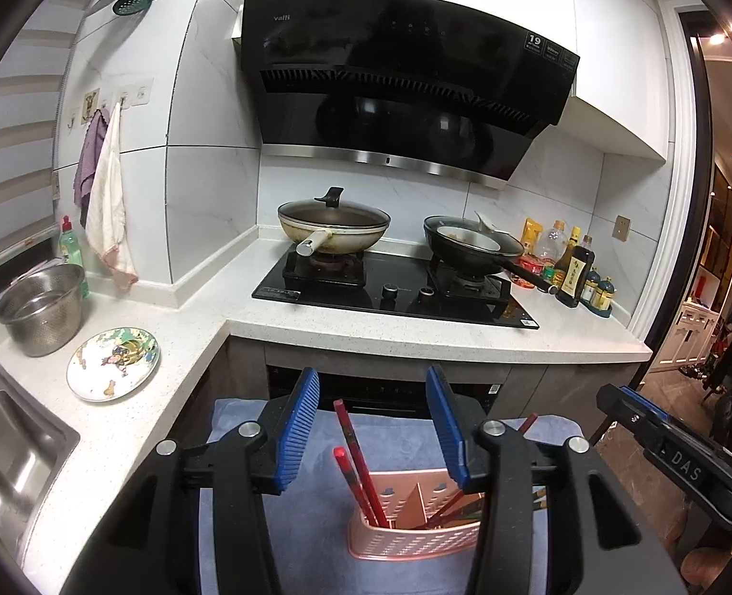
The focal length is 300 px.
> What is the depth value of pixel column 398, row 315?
27.3 inches or so.
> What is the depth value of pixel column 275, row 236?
43.2 inches or so.
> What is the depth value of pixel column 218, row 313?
23.3 inches or so.
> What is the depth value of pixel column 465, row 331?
26.3 inches or so.
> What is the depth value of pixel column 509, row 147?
31.6 inches or so.
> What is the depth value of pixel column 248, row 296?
26.7 inches or so.
